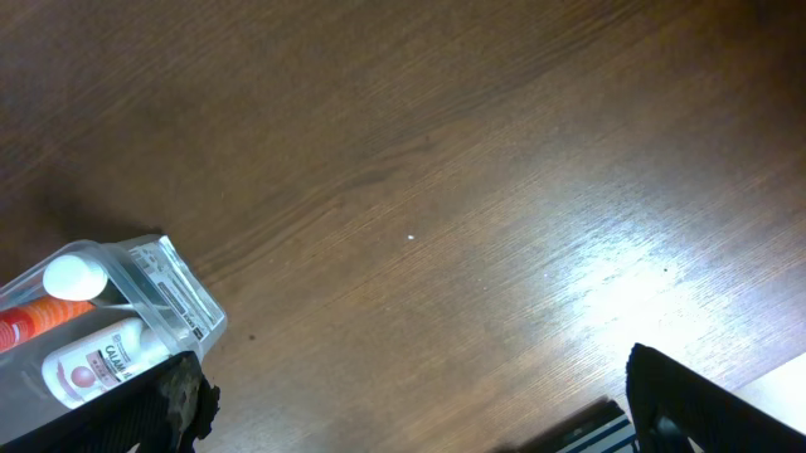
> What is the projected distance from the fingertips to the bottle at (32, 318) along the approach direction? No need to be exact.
Close to 17cm.
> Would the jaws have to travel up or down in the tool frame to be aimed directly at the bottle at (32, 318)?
Go down.
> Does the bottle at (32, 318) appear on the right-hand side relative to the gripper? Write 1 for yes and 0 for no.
0
